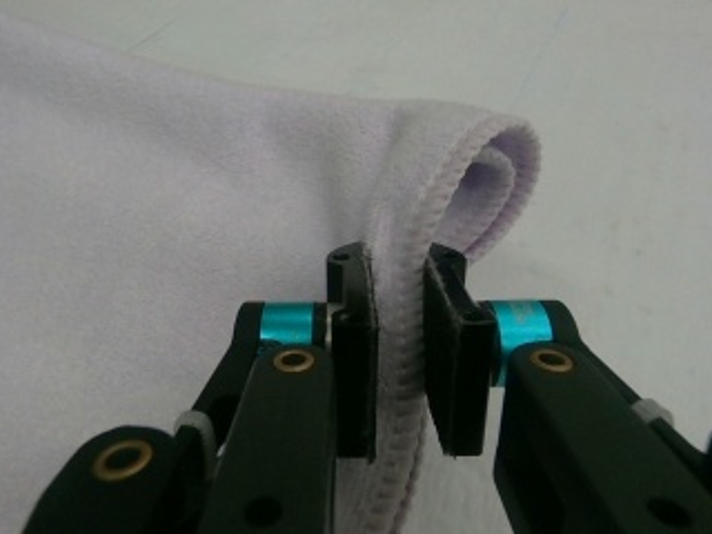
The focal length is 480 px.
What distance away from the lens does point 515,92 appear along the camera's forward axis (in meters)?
0.228

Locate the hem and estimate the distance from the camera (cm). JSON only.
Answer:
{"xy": [401, 323], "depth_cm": 9.5}

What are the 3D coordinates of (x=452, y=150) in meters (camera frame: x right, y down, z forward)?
(0.020, -0.024, 0.101)

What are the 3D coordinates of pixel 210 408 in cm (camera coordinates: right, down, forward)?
(-2.0, 2.0, 6.7)

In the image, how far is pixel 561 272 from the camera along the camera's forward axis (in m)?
0.164

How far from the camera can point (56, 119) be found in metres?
0.195

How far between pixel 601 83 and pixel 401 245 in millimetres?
187

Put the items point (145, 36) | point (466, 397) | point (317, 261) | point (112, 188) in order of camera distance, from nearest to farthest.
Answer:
point (466, 397)
point (317, 261)
point (112, 188)
point (145, 36)

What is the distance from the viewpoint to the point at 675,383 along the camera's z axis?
140 mm

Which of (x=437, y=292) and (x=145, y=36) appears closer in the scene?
(x=437, y=292)

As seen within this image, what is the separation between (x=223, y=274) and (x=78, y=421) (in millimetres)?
59

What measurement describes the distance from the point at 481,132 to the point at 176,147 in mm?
119

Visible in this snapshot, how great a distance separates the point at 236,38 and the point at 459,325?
250 millimetres

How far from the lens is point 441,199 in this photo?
3.90 inches

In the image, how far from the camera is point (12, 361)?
0.149m

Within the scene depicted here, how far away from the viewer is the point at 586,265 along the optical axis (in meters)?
0.166

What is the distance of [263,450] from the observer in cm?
5.2

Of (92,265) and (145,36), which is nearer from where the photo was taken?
(92,265)
